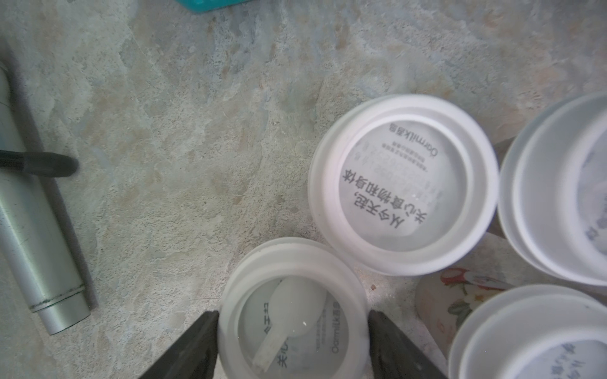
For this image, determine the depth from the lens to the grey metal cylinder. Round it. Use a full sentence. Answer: Judging by eye, the grey metal cylinder is 16 centimetres from the camera.
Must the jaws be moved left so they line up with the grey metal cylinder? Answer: Yes.
